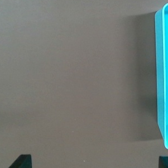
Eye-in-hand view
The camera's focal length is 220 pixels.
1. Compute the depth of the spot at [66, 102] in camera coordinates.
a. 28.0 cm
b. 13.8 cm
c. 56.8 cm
c. 56.8 cm
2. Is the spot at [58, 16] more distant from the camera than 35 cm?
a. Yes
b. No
a. Yes
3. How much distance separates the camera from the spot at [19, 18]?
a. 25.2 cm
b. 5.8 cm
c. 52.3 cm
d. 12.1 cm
c. 52.3 cm
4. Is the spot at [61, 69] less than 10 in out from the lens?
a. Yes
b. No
b. No
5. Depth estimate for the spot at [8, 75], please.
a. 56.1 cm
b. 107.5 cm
a. 56.1 cm
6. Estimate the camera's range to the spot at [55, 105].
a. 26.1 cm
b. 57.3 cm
b. 57.3 cm
